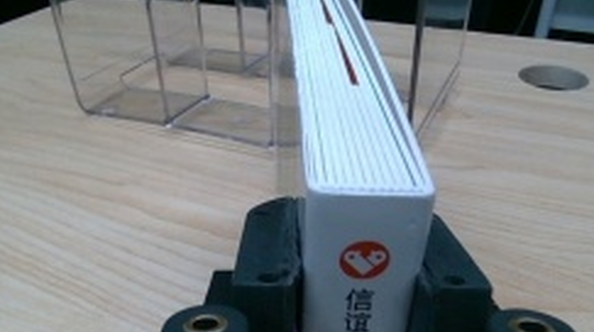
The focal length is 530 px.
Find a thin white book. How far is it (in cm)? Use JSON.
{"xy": [345, 118], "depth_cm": 8.4}
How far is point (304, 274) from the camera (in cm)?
7.8
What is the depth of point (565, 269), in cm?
23.6
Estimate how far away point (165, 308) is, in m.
0.228
